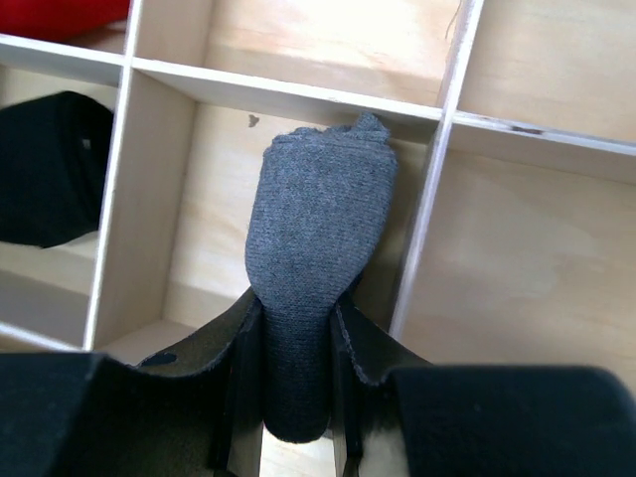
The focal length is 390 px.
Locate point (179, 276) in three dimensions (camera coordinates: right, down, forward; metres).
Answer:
(-0.066, 0.017, 0.187)

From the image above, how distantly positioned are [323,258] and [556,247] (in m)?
0.102

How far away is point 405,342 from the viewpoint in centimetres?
16.8

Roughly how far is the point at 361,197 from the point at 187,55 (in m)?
0.105

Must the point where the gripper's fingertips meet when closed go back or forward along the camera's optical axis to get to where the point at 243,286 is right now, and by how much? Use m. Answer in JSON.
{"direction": "forward", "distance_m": 0.031}

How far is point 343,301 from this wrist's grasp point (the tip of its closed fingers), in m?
0.035

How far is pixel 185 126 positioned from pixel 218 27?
0.153 ft

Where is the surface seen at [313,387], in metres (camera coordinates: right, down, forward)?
(-0.001, 0.043, 0.114)

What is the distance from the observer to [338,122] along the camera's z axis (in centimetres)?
15.6

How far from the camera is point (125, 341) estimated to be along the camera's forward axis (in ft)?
0.533

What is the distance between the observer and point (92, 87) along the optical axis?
0.607 feet

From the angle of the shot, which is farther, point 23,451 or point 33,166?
point 33,166

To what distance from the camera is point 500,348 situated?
6.33 inches

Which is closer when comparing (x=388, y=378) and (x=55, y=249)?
(x=388, y=378)

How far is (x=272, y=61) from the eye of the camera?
0.553ft

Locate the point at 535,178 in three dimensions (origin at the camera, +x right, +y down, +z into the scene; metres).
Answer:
(0.086, -0.025, 0.152)

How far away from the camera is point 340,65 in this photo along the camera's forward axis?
0.163 metres

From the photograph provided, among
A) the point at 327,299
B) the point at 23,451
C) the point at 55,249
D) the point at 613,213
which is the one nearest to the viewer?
the point at 23,451

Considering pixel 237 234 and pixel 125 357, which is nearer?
pixel 125 357

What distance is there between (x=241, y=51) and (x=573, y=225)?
0.156 meters

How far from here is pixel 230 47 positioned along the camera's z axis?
172 millimetres

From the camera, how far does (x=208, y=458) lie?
0.225 feet

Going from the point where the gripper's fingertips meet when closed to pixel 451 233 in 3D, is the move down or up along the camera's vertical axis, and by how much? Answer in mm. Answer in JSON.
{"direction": "up", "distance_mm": 21}

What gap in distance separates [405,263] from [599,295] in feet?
0.290

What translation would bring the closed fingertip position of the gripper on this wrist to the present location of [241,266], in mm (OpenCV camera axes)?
(-29, -6, 31)

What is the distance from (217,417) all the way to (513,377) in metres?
0.050

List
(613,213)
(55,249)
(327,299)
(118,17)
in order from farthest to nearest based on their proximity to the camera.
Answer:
(55,249)
(118,17)
(613,213)
(327,299)
